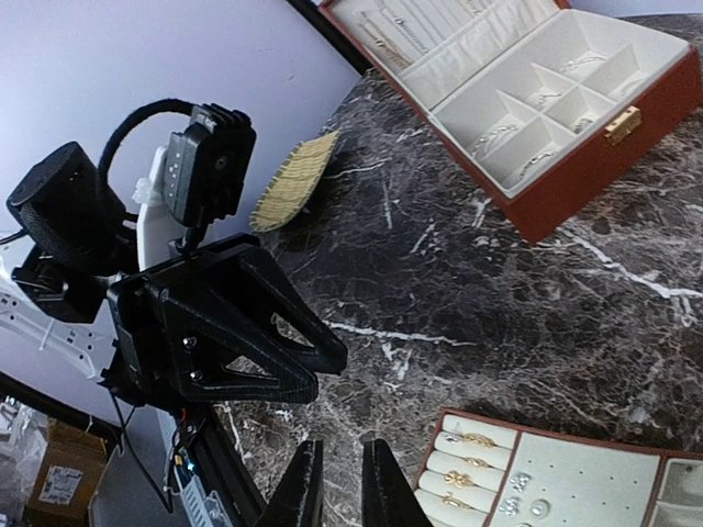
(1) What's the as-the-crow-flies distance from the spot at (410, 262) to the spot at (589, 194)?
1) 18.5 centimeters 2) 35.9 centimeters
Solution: 1)
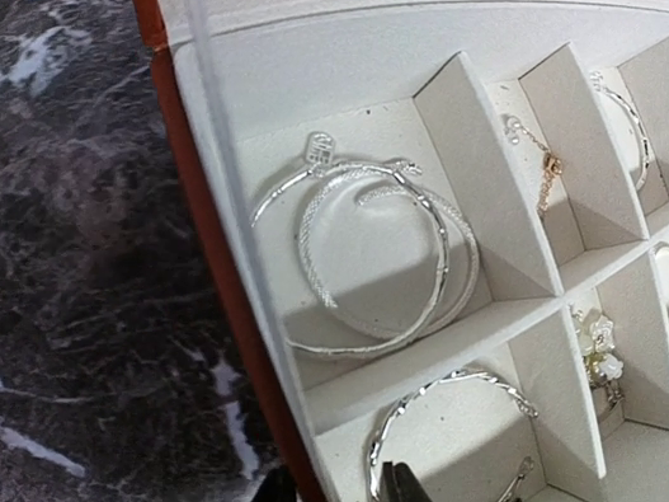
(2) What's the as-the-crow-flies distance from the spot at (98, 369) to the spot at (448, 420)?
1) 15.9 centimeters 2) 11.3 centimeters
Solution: 2)
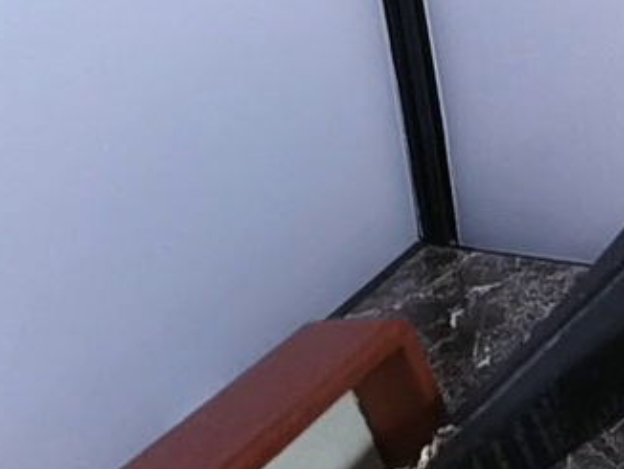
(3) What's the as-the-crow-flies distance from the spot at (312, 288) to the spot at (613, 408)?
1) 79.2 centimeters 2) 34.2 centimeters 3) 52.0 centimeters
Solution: 3)
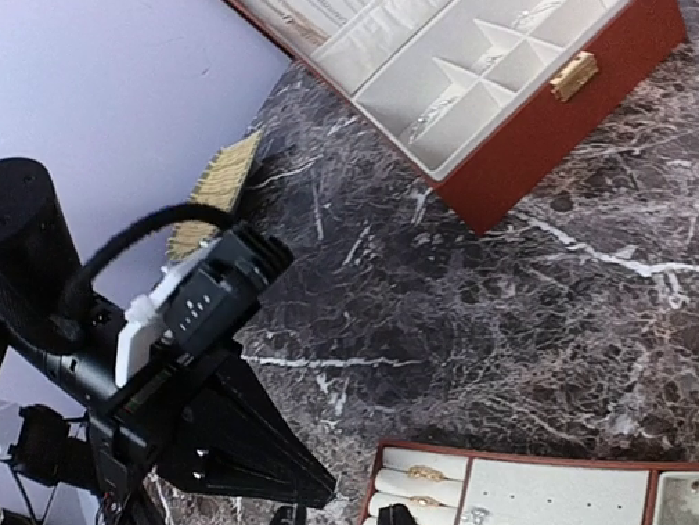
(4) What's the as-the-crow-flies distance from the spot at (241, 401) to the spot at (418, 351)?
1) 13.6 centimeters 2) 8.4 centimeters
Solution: 1)
